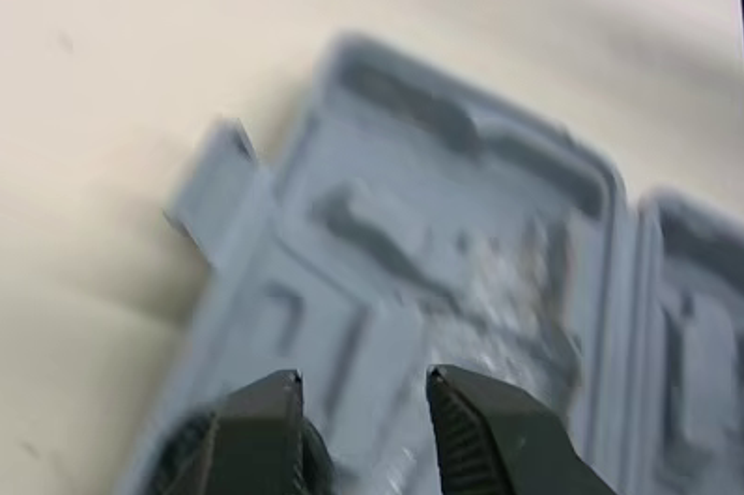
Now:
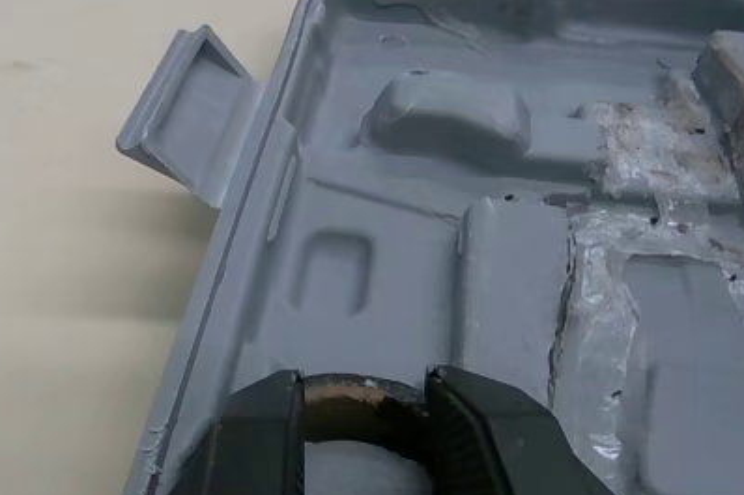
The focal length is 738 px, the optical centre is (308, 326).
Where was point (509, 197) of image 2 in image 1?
[397, 294]
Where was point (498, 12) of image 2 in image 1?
[444, 129]
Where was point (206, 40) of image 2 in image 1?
[236, 132]
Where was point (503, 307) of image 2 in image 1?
[367, 380]
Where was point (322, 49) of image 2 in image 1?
[313, 131]
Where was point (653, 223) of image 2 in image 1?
[477, 340]
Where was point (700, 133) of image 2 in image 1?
[532, 280]
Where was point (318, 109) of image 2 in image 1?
[296, 180]
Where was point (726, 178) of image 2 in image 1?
[532, 320]
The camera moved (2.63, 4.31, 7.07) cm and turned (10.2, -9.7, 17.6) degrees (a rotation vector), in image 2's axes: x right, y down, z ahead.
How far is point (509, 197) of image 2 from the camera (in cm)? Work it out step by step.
Match in image 1: (397, 294)
Lens distortion: small
Without the rotation = (397, 294) rotated by (-10.2, 9.7, -17.6) degrees = (533, 379)
Parallax in y = 379 − 197 = 182 px
Pixels from centre = 379 − 326 = 53 px
Depth = (focal length × move down − pixels from centre × move ahead) / parallax = (738 × 4.31 − 53 × 7.07) / 182 = (3180.78 − 374.71) / 182 = 2806.07 / 182 = 15.4 cm
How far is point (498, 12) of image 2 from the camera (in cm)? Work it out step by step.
Match in image 1: (444, 129)
Lens distortion: small
Without the rotation = (444, 129) rotated by (-10.2, 9.7, -17.6) degrees = (522, 207)
Parallax in y = 207 − 12 = 195 px
Pixels from centre = 207 − 326 = -119 px
Depth = (focal length × move down − pixels from centre × move ahead) / parallax = (738 × 4.31 − (-119) × 7.07) / 195 = (3180.78 − (-841.33)) / 195 = 4022.11 / 195 = 20.6 cm
